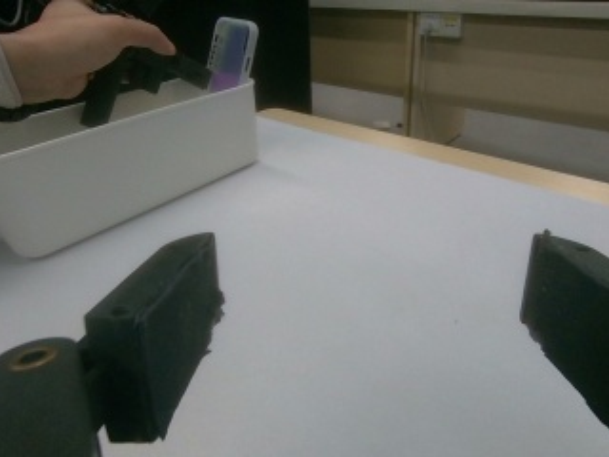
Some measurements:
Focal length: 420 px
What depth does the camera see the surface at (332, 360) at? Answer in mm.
254 mm
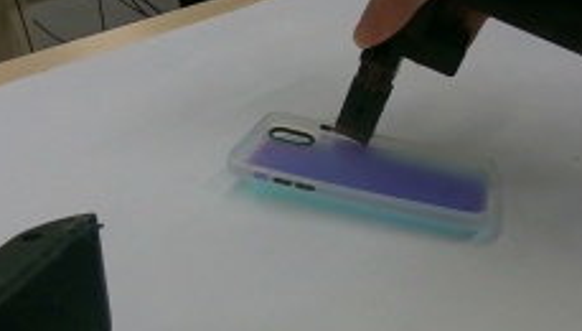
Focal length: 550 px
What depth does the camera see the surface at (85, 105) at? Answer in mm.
415 mm
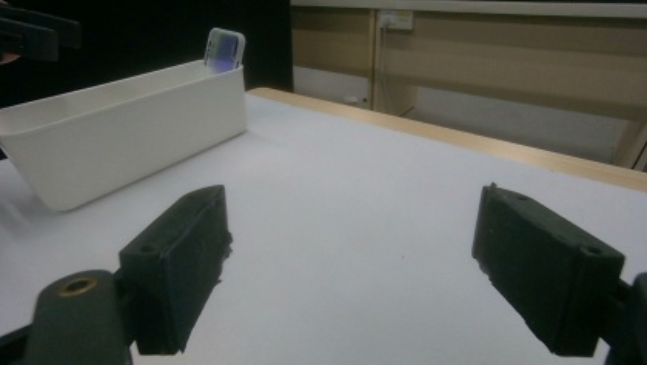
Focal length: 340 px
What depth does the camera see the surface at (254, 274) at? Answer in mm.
272 mm
